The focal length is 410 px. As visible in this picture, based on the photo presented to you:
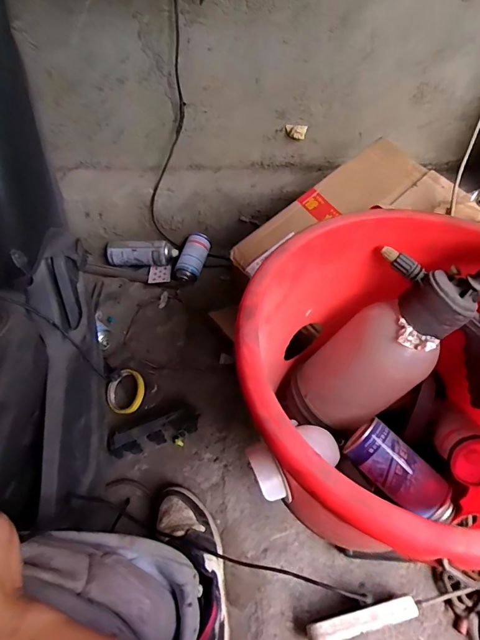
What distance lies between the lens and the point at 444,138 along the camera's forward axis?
965 mm

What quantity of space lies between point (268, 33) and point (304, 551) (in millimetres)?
974

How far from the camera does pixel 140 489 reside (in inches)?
31.81

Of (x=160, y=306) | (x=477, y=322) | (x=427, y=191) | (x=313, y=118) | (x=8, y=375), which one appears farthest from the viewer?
(x=160, y=306)

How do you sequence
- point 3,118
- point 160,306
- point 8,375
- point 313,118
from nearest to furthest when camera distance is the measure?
1. point 3,118
2. point 8,375
3. point 313,118
4. point 160,306

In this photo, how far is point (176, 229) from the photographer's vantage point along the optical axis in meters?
1.142

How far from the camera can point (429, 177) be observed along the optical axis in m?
0.801

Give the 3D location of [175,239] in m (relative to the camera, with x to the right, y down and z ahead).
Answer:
(-0.182, -0.226, 1.143)

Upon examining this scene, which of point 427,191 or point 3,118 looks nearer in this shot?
point 3,118

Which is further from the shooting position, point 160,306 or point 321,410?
point 160,306

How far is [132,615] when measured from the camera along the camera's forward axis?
36.7 centimetres

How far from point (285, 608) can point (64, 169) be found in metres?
1.069

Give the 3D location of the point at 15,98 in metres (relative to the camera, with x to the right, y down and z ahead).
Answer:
(-0.329, -0.325, 0.598)

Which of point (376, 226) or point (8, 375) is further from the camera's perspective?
point (8, 375)

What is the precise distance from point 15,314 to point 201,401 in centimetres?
41.5

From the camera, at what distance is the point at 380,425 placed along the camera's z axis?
0.531 meters

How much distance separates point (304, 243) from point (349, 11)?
58.3 centimetres

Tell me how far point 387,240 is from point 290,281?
0.445ft

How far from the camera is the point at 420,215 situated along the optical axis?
48.5cm

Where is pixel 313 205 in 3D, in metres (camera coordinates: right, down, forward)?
(0.152, -0.239, 0.849)

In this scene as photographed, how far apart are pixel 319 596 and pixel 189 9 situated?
107.1cm

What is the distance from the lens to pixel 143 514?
2.608ft

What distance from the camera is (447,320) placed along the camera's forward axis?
483 mm
